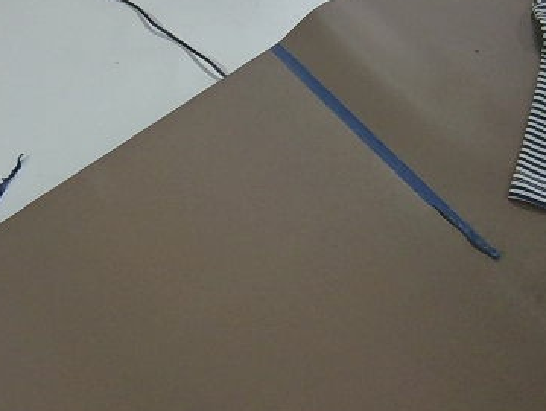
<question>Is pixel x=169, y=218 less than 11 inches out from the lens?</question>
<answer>No</answer>
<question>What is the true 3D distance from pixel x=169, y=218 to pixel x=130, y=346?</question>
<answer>Approx. 4.0 inches</answer>
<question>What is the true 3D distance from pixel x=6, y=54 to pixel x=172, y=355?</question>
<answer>Approx. 17.7 inches</answer>
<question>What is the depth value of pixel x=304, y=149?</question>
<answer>Approx. 21.8 inches</answer>
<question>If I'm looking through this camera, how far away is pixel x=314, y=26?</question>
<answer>Approx. 23.7 inches</answer>
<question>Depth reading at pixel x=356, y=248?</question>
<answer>Approx. 20.1 inches</answer>
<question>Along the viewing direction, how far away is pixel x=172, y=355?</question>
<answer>Approx. 19.2 inches</answer>
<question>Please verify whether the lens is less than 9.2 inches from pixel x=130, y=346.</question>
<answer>No</answer>
